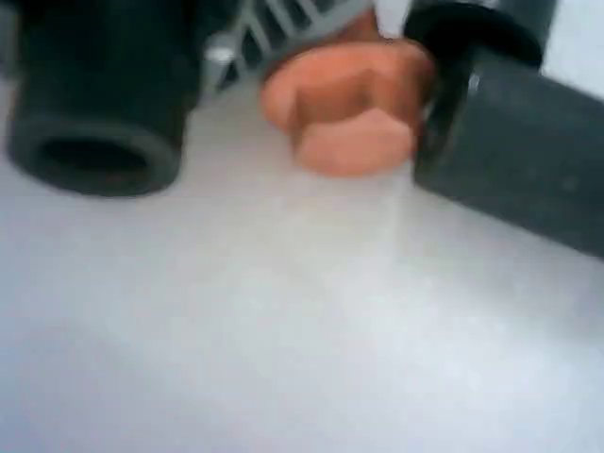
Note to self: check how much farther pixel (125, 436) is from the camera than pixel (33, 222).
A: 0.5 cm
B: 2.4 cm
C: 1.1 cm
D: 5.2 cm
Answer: B
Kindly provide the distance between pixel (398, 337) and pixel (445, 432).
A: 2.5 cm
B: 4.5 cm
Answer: B
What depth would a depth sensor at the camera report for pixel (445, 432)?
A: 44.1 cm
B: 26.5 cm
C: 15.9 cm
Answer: C
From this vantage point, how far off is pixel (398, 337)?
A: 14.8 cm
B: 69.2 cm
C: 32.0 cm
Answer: A
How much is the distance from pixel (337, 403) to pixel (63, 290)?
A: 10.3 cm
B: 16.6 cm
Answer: A
